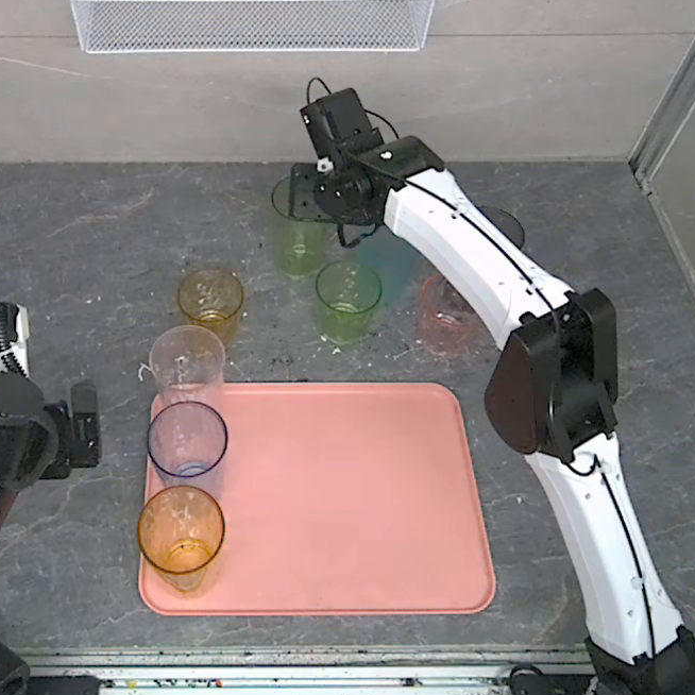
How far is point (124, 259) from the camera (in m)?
1.121
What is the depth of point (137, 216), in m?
1.177
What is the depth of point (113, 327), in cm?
104.5
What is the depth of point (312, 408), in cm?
95.5
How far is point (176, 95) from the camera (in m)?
1.174
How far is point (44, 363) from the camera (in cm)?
100.9
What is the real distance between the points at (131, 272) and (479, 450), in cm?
51.8
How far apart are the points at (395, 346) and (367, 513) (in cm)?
23.0
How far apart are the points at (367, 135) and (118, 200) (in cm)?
51.3
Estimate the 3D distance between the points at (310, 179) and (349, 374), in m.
0.269
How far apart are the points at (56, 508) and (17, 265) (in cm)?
36.6
